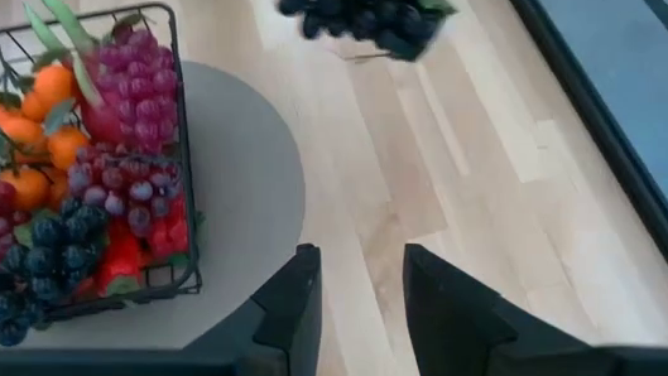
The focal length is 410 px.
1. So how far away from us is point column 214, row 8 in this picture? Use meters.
0.558 m
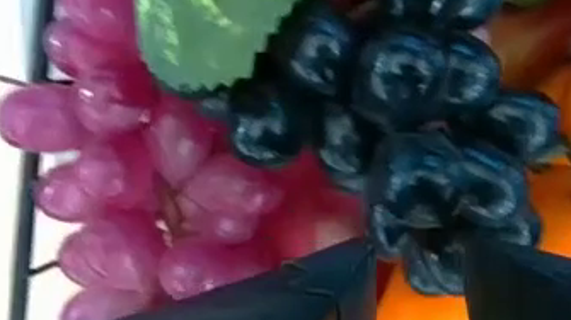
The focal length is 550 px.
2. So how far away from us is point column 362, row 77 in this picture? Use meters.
0.106 m
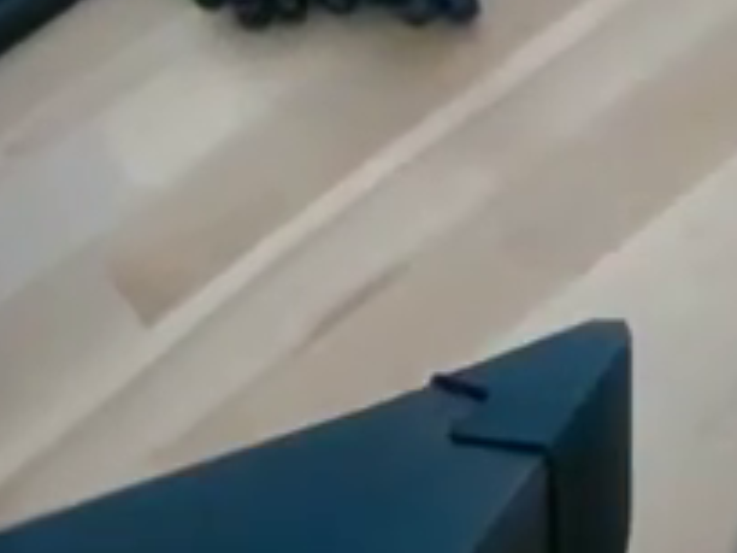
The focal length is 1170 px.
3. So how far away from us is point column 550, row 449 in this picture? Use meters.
0.063 m
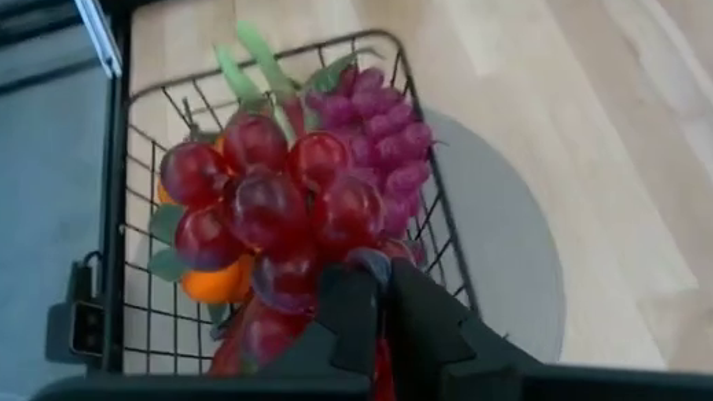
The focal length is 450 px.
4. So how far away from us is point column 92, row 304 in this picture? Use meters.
0.367 m
